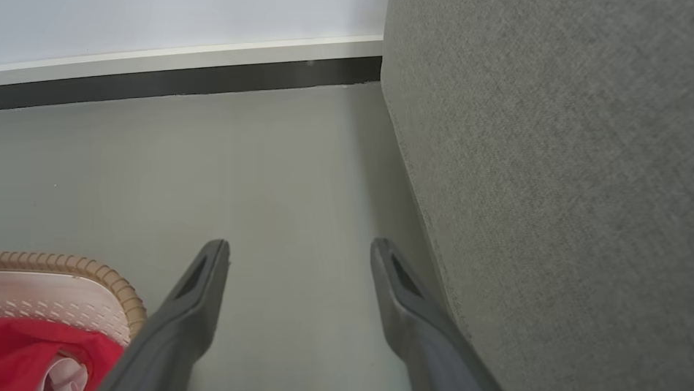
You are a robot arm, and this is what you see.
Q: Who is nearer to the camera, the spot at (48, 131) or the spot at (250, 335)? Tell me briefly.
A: Looks like the spot at (250, 335).
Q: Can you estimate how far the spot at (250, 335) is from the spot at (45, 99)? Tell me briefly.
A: Best guess: 18.6 inches.
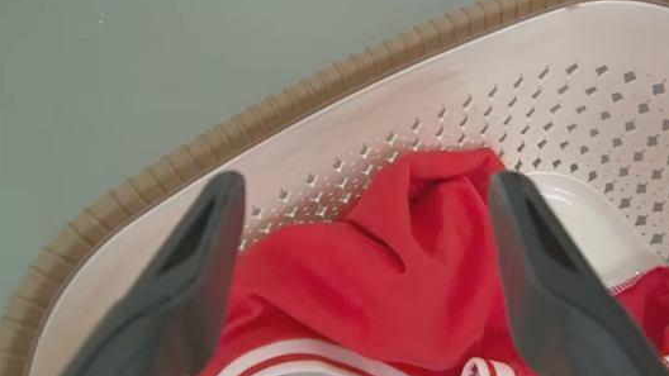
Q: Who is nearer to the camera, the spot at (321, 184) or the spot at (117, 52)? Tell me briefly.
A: Looks like the spot at (321, 184).
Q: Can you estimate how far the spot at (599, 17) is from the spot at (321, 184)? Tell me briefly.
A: Best guess: 5.5 inches.
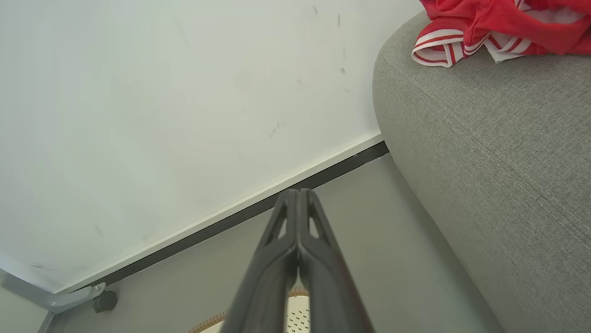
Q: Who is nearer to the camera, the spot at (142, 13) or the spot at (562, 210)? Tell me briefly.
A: Looks like the spot at (562, 210).
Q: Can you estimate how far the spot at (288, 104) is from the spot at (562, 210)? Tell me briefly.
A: Best guess: 21.8 inches.
